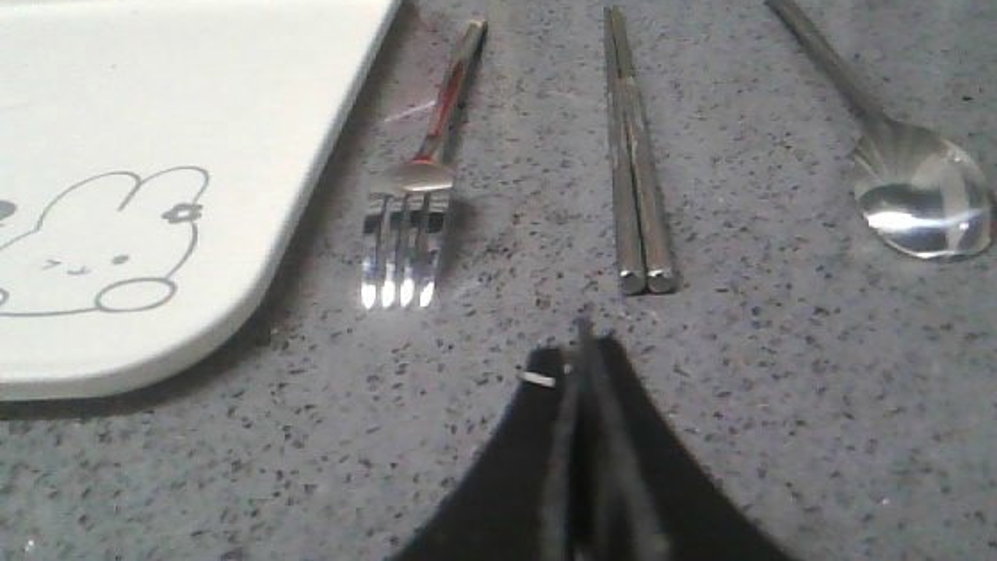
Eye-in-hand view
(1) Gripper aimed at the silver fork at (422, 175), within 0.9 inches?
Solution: No.
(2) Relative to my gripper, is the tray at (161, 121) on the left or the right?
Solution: Left.
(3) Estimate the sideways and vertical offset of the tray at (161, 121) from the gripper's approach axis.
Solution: Left 5.9 inches; down 0.9 inches.
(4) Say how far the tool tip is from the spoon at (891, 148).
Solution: Roughly 7.2 inches.
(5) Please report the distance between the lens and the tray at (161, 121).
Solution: Roughly 12.4 inches.
